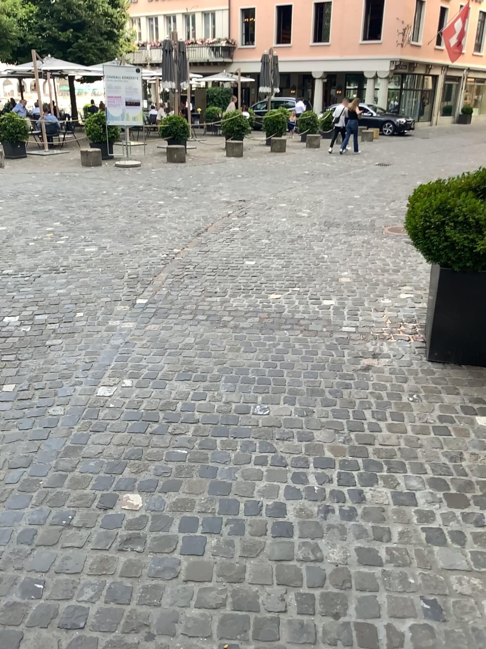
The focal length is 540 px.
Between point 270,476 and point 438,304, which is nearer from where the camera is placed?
point 270,476

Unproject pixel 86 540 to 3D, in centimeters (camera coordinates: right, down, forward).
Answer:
(-57, 81, 197)

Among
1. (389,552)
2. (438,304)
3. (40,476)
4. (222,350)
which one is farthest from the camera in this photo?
(222,350)

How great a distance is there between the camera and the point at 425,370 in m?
3.28

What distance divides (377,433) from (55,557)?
1538 millimetres

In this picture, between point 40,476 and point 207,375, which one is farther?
point 207,375

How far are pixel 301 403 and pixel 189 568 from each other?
49.5 inches

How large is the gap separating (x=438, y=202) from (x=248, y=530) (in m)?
2.12

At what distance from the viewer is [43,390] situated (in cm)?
307

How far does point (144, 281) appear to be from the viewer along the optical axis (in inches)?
196

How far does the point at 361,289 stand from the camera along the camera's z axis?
4695mm

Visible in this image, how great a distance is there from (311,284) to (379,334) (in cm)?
118

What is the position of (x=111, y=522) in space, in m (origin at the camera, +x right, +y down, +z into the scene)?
(-0.50, 0.78, 2.06)

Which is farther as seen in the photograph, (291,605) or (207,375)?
(207,375)

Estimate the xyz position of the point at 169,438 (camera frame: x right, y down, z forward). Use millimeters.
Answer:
(-352, 588, 2611)

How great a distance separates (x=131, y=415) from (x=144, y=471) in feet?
1.64

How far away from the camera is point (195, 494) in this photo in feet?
7.28

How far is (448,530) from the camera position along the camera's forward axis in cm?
200

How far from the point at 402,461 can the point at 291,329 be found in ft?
5.37

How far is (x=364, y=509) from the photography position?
2.12 metres

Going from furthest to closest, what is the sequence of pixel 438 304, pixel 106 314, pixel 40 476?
pixel 106 314 → pixel 438 304 → pixel 40 476

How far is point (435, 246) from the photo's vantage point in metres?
3.10

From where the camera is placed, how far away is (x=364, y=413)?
2.82 meters
